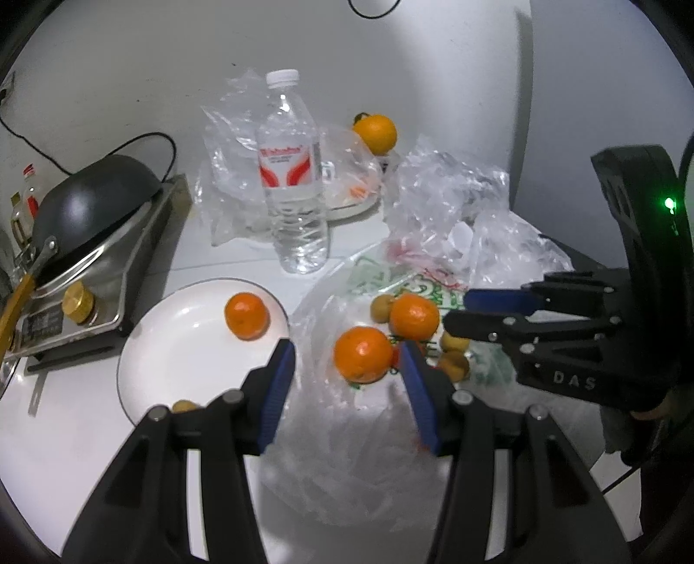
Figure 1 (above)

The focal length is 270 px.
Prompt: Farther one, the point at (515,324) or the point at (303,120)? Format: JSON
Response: {"result": "point at (303,120)"}

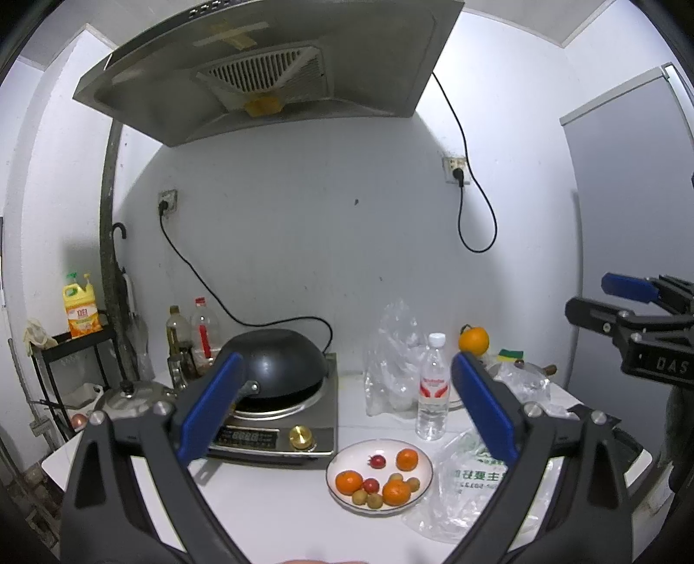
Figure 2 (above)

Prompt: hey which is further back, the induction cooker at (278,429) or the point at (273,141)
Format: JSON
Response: {"result": "point at (273,141)"}

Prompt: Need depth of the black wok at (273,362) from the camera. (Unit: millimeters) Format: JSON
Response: {"result_mm": 547}

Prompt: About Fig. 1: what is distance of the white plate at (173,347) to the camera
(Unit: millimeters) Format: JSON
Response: {"result_mm": 221}

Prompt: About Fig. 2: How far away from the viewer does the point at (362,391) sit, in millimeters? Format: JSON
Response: {"result_mm": 700}

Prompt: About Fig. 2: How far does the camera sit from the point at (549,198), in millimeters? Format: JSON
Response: {"result_mm": 749}

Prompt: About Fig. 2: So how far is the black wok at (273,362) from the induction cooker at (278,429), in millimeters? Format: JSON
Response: {"result_mm": 160}

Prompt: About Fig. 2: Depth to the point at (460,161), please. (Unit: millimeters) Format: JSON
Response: {"result_mm": 744}

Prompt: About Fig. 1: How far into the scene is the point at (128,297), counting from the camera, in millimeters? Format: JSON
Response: {"result_mm": 227}

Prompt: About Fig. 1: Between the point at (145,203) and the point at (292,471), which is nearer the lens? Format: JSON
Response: {"result": "point at (292,471)"}

